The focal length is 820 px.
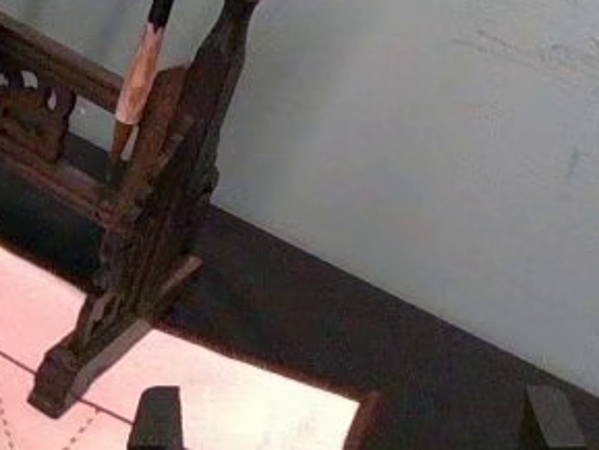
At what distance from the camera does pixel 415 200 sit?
0.415 m

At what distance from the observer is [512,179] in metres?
0.396

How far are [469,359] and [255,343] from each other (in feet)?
0.374

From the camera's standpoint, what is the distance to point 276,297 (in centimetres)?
39.9

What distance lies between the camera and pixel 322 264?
1.432ft

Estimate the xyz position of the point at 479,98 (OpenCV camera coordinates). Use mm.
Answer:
(87, -61, 386)

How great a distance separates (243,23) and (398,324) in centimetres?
19.9

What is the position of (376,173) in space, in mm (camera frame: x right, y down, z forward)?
(39, -27, 416)

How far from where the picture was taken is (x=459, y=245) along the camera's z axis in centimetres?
41.7

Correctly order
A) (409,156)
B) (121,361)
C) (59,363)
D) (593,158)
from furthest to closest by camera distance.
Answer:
(409,156) → (593,158) → (121,361) → (59,363)

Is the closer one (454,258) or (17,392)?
(17,392)

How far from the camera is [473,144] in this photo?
15.58 inches

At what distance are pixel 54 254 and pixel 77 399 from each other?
0.084 metres

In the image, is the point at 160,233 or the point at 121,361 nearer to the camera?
the point at 160,233

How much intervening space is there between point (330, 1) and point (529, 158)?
0.403 ft

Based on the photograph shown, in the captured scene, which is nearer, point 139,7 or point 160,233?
point 160,233

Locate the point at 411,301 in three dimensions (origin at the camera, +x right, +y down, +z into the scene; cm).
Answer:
(5.9, 4.0, 43.4)

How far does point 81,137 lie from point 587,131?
0.263 m

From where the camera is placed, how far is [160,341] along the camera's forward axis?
1.126 feet

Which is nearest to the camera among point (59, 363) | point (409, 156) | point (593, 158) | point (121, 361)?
point (59, 363)

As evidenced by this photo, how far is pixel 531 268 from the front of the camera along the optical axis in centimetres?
41.0

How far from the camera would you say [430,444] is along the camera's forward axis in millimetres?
352

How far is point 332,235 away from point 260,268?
4.5 cm
